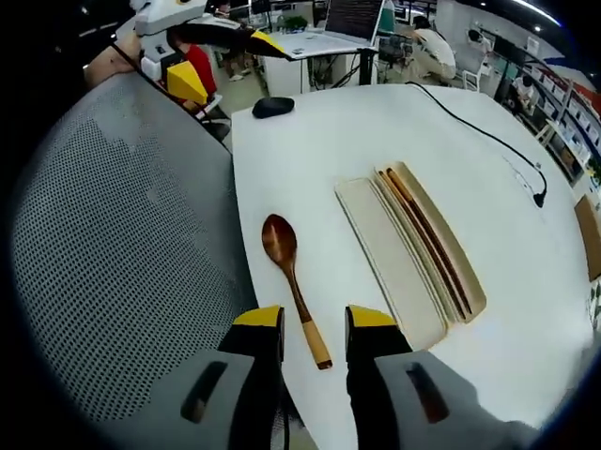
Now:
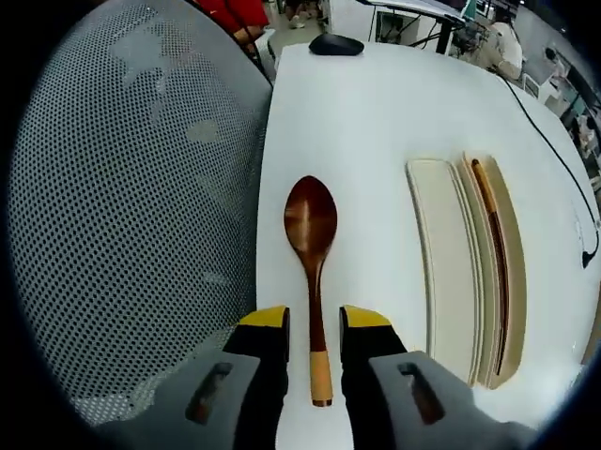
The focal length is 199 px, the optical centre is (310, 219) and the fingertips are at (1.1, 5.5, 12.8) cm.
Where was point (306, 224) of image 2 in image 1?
[277, 244]
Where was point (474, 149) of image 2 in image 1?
[387, 160]
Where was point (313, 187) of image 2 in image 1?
[276, 221]
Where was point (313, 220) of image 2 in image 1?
[281, 241]
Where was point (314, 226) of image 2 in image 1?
[282, 244]
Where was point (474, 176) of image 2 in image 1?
[390, 180]
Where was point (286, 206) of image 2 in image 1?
[262, 236]
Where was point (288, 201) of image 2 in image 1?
[262, 233]
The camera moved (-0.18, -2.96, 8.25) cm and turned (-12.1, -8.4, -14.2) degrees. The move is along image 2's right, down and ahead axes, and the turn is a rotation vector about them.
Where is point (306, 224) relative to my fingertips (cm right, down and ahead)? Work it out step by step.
In image 1: (277, 244)
Lens distortion: small
Corrected for the turn = (277, 244) rotated by (12.1, 8.4, 14.2) degrees = (306, 197)
Disparity in y = 197 − 224 = -27 px
Pixels from centre = 197 − 219 = -22 px
Depth = (focal length × move down − pixels from centre × move ahead) ÷ disparity = (199 × (-2.96) − (-22) × 8.25) ÷ (-27) = (-589.04 − (-181.5)) ÷ (-27) = -407.54 ÷ (-27) = 15.1 cm
Right of the camera = (x − centre x) × depth ÷ focal length = (306 − 310) × 15.1 ÷ 199 = -0.3 cm
Down from the camera = (y − centre y) × depth ÷ focal length = (224 − 219) × 15.1 ÷ 199 = 0.4 cm
From the fingertips = (right, down, depth) − fingertips = (-0.3, 0.4, 15.1) − (1.1, 5.5, 12.8) = (-1.4, -5.1, 2.3) cm
Between the fingers? no
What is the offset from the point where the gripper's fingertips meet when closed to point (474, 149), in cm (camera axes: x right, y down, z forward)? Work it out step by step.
In image 1: (387, 160)
Lens distortion: too large to triangulate
Estimated depth ≈ 16.8 cm
Right of the camera ≈ 19.8 cm
Down from the camera ≈ -8.4 cm
From the fingertips = (right, down, depth) − fingertips = (19.8, -8.4, 16.8) − (1.1, 5.5, 12.8) = (18.7, -13.9, 4.0) cm
Between the fingers? no
